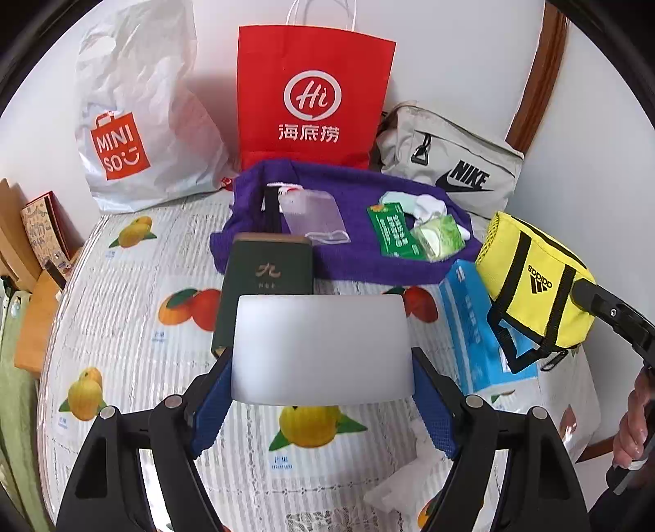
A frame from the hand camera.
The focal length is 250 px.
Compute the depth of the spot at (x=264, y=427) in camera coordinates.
187 mm.

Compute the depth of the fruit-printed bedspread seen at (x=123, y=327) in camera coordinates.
211 mm.

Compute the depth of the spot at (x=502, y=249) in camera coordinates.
131 mm.

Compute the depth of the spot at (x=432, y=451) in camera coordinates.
185 mm.

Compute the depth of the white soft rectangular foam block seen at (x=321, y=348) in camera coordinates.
103 mm.

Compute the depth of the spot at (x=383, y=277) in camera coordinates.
291 mm.

